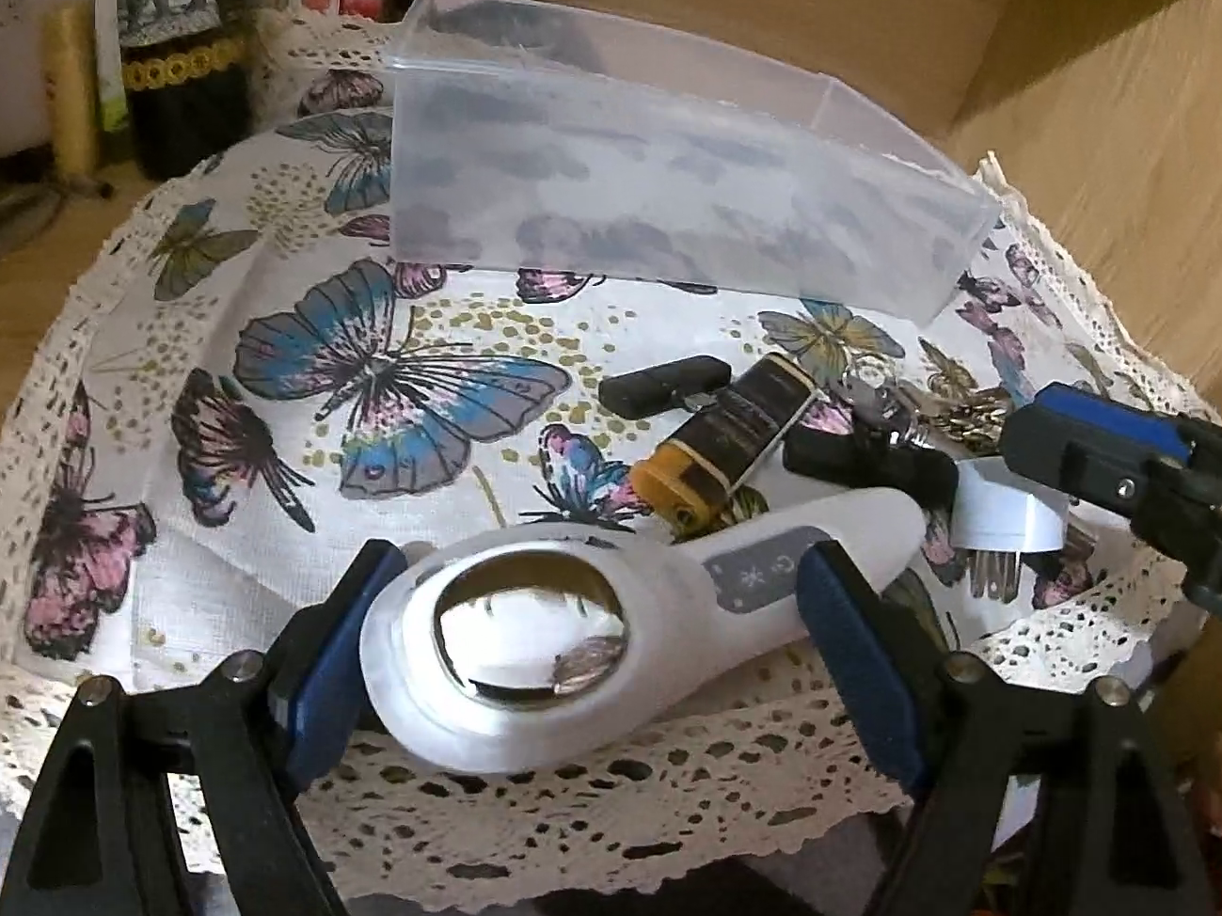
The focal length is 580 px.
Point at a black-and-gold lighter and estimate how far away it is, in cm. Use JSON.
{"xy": [690, 478], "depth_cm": 14.1}
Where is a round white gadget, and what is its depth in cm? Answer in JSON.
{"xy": [522, 648], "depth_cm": 7.6}
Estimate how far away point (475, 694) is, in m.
0.070
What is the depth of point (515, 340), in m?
0.177
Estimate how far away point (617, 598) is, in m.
0.084
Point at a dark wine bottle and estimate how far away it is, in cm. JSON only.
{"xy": [162, 66], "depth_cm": 16.8}
